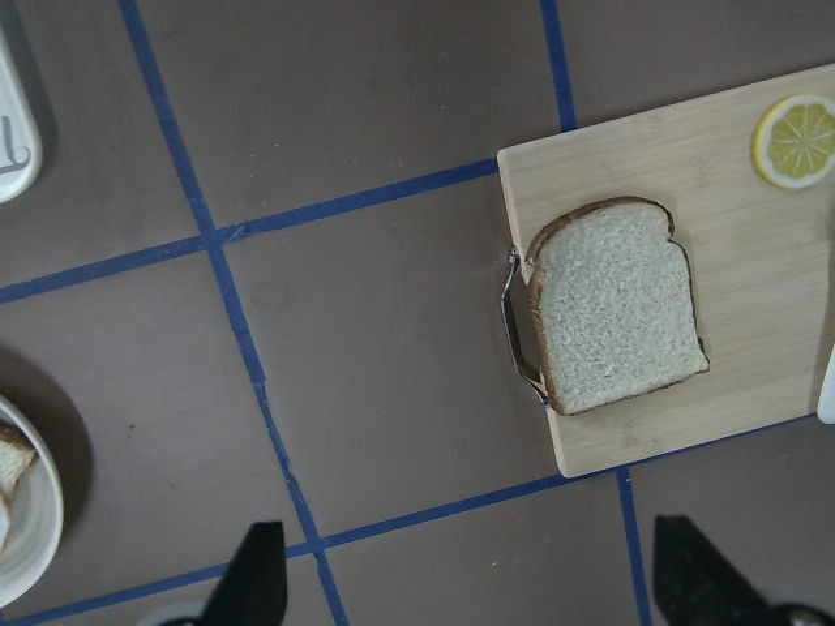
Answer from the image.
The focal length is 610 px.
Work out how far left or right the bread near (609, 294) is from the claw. right by 10.8 cm
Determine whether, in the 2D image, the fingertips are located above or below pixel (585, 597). above
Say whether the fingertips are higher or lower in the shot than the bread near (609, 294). lower
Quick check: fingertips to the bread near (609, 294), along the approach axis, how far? 23.3 cm
